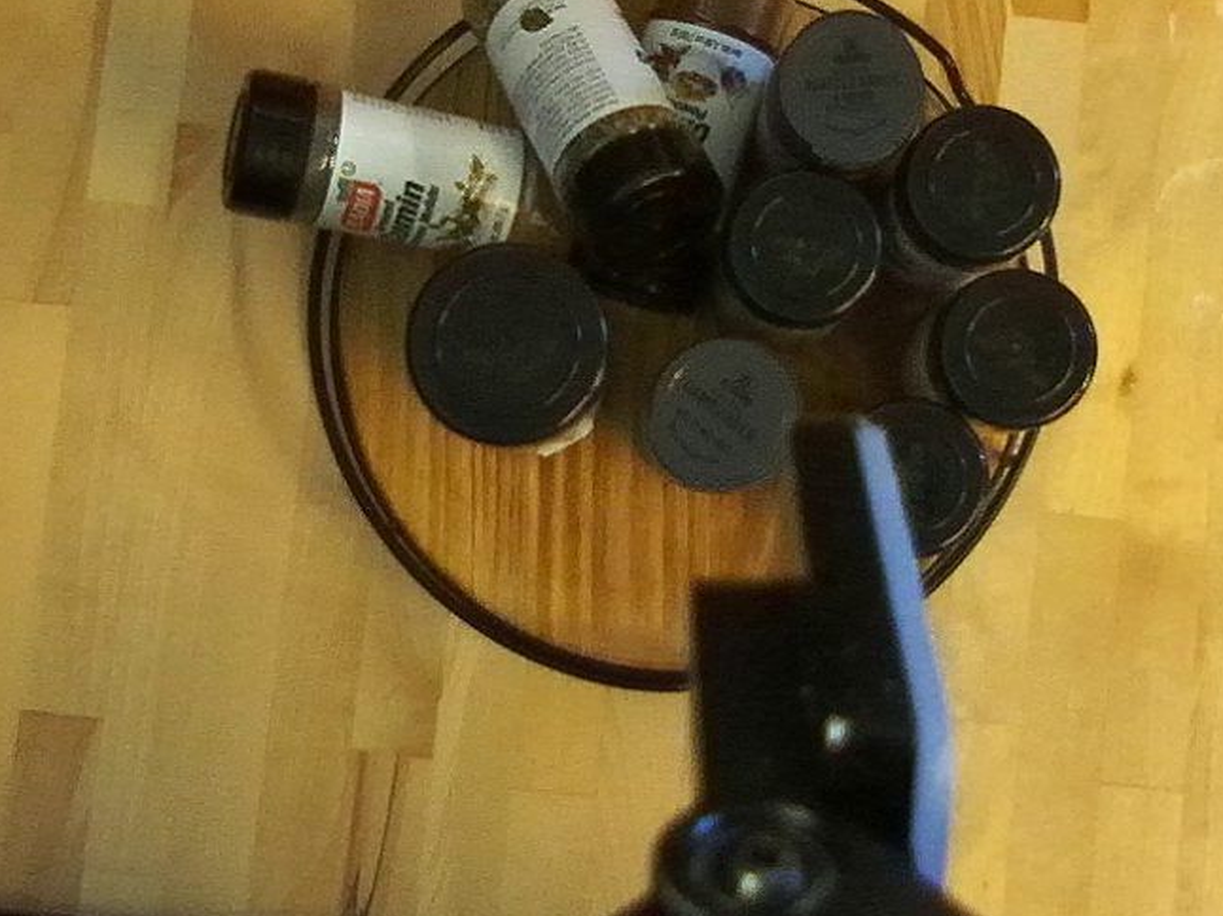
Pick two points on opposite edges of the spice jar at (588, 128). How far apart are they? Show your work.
Actual span: about 4.2 cm
Opposite edges: (536, 153), (665, 93)
Apparent span = sqrt((665 - 536)^2 + (153 - 93)^2) = 142 px
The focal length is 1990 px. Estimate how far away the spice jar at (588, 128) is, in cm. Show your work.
Distance from the camera = focal length * actual span / apparent span = 1990 * 4.2 / 142 = 58.9 cm
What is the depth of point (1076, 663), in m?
0.673
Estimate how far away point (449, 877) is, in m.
0.669
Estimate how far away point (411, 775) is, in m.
0.672
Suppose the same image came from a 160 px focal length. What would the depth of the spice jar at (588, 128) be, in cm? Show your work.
Distance from the camera = focal length * actual span / apparent span = 160 * 4.2 / 142 = 4.7 cm
